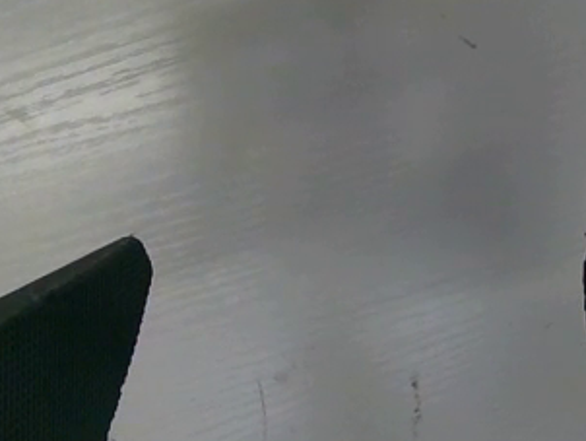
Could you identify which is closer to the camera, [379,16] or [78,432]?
[78,432]

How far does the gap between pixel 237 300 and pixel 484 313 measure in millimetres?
85

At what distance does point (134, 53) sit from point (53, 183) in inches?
1.92

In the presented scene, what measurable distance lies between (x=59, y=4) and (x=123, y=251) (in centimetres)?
12.1

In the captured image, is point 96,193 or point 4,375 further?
point 96,193

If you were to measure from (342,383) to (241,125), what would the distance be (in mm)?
97

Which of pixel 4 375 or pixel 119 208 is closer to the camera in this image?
pixel 4 375

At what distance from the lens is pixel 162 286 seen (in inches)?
10.22

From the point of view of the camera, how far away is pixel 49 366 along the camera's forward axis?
113 millimetres

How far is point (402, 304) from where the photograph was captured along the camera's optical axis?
26.2cm

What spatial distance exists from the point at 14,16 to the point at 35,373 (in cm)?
15.7

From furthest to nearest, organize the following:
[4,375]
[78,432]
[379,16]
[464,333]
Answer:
[464,333]
[379,16]
[78,432]
[4,375]

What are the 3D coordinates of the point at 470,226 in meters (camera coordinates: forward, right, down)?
(0.253, 0.060, 0.002)

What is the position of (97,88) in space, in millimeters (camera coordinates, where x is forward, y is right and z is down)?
(241, -59, -41)

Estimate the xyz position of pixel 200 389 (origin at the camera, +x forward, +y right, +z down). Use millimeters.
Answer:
(271, -30, 57)

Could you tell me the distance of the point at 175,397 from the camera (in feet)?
0.892

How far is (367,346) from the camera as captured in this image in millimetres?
266

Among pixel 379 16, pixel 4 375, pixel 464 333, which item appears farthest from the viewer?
pixel 464 333

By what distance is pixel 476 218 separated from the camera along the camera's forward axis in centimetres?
25.3

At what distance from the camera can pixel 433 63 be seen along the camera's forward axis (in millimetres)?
237

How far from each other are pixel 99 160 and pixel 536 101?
0.141m

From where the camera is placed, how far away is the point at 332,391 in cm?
27.1

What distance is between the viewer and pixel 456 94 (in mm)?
240
